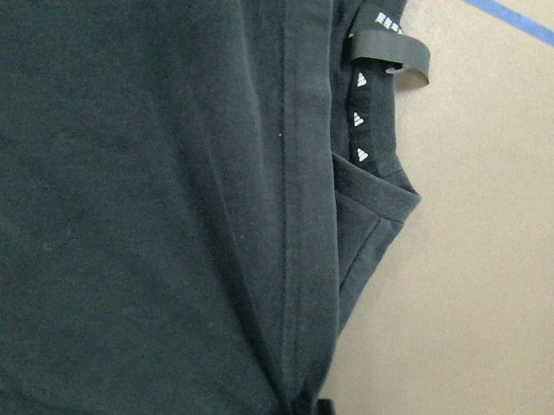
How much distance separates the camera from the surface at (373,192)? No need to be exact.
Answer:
Roughly 0.18 m from the viewpoint.
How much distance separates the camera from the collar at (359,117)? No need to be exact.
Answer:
Roughly 0.20 m from the viewpoint.
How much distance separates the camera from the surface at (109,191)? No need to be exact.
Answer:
Roughly 0.17 m from the viewpoint.
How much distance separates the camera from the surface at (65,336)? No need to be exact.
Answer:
Roughly 0.16 m from the viewpoint.
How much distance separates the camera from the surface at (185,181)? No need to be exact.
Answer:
Roughly 0.17 m from the viewpoint.
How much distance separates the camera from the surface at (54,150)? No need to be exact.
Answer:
Roughly 0.17 m from the viewpoint.
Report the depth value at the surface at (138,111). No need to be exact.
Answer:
That's 0.17 m.
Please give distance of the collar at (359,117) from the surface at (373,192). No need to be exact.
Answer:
Looks like 0.04 m.
